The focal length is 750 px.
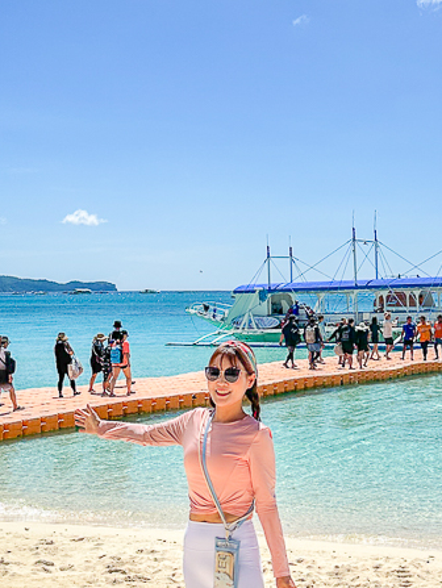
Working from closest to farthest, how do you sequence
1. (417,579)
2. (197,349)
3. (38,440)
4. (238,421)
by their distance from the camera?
1. (238,421)
2. (417,579)
3. (38,440)
4. (197,349)

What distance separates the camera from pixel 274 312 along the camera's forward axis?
3929cm

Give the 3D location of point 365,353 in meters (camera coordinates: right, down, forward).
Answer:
(4.76, 1.96, 24.56)

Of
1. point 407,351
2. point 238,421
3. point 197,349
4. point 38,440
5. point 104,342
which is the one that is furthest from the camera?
point 197,349

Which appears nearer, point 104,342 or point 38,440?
point 38,440

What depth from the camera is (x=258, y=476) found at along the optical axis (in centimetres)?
315

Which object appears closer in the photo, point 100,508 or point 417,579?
point 417,579

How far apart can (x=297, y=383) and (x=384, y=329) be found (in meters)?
11.8

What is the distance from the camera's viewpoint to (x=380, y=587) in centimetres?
642

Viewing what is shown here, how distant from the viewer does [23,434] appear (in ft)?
48.6

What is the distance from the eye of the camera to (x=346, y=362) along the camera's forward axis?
82.5 feet

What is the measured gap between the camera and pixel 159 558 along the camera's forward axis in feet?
23.8

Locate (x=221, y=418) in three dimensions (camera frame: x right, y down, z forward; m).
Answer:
(0.01, 0.54, 3.28)

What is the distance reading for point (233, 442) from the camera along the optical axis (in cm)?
319

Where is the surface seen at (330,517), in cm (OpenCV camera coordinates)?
(138, 277, 944)

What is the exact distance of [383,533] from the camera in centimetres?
869

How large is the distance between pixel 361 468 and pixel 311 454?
139cm

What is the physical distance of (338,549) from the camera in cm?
776

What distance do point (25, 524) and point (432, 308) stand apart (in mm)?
29681

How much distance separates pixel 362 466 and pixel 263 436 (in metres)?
9.70

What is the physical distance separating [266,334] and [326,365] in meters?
12.0

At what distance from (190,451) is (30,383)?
23954 millimetres

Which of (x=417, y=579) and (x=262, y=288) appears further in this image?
(x=262, y=288)
